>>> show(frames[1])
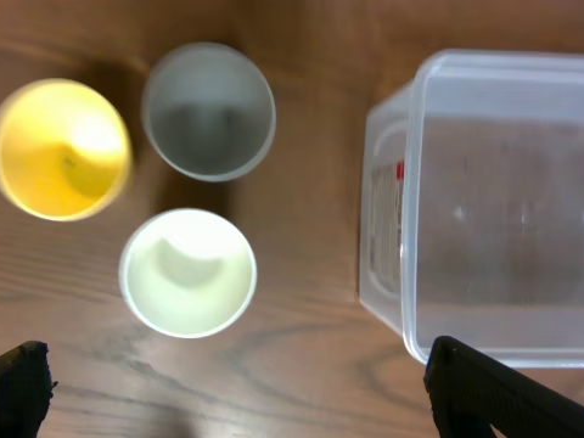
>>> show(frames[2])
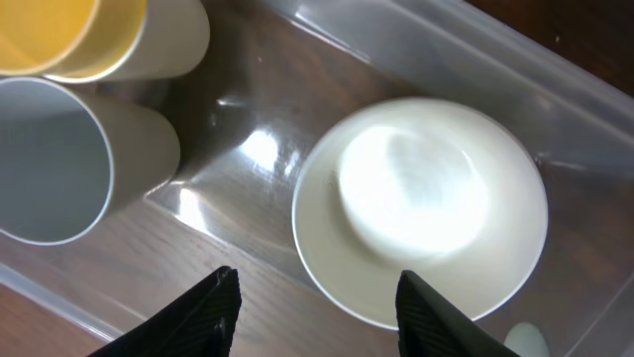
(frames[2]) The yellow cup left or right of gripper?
left
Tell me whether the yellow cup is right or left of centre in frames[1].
left
